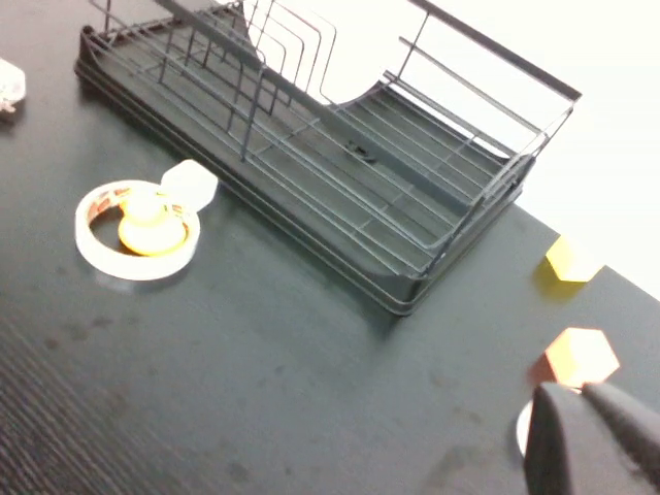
How far into the scene is the point at (55,73), counting from the camera?
About 62.5 cm
What's the distance to the point at (216,248) from the camera position?
About 53.9 cm
what is the distance from camera to the point at (513,202) minus the distance to the point at (259,474)
About 32.3 cm
What distance is there between the point at (216,248) and the point at (513,202)?
About 37.7 cm
How far away from the viewer does the point at (253,32) sit?
About 72.2 cm
Checking: how far is the point at (305,142) from my camera right now?
About 67.5 cm
